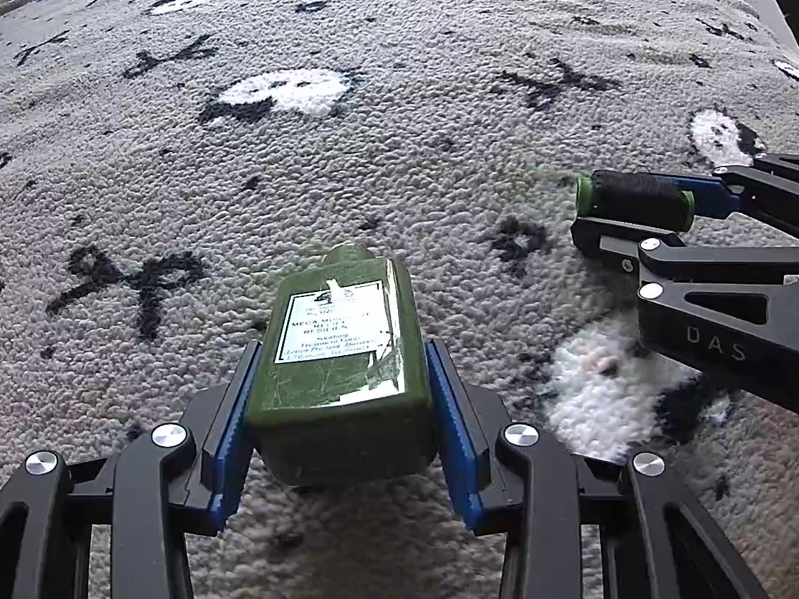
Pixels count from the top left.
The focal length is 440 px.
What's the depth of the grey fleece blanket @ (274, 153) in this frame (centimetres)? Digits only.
22.6
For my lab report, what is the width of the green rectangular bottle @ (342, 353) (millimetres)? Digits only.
38
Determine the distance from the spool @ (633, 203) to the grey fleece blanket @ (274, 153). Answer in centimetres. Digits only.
17.4
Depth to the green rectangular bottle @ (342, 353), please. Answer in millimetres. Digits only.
96
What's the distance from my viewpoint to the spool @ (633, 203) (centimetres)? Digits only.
15.2
